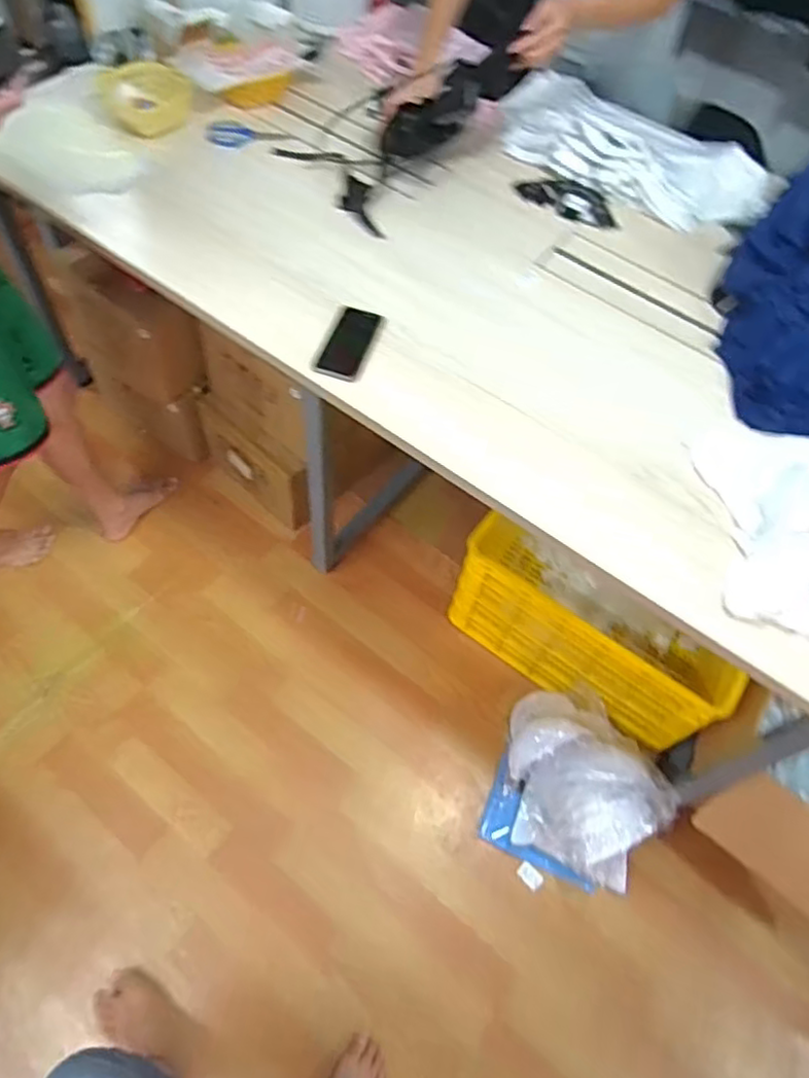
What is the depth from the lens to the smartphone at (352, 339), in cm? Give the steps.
Opposite edges: (365, 310), (332, 377)
Real span parallel to the image plane ≈ 13.1 cm
Apparent span = √((365 − 332)² + (377 − 310)²) = 75 px
Focal length ≈ 680 px
Distance from the camera = focal length × real span / apparent span = 680 × 13.1 / 75 = 118.8 cm
